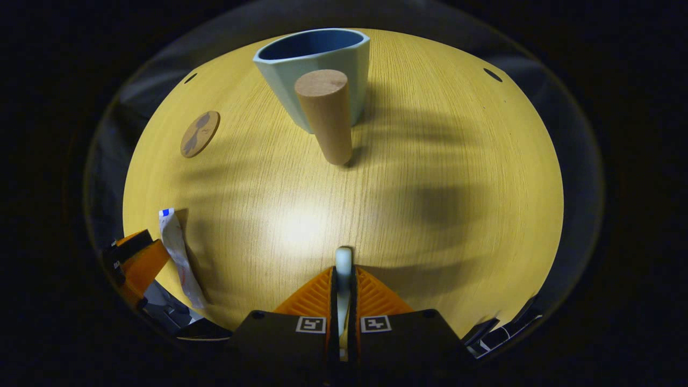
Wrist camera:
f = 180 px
Work out how far the surface at (433, 287) is from the camera's viewpoint. Answer in a sentence.
=> The distance between the camera and the surface at (433, 287) comes out to 12.8 centimeters.
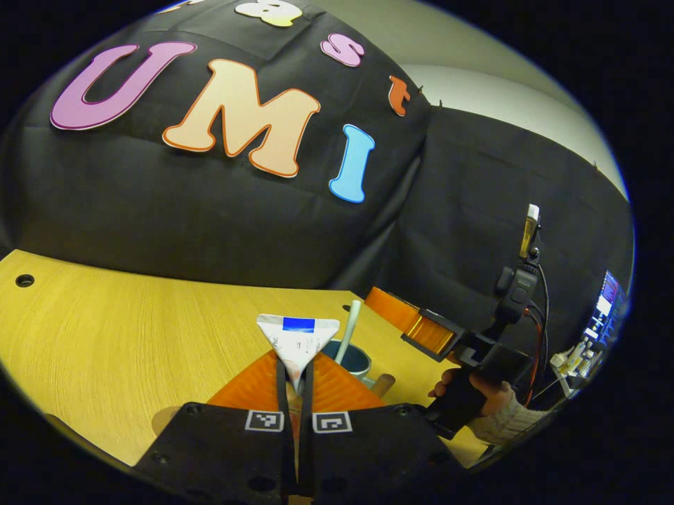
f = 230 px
Work out how far the surface at (319, 204) is from the camera's viewpoint. Answer in a sentence.
=> The distance between the camera and the surface at (319, 204) comes out to 63.6 centimeters.
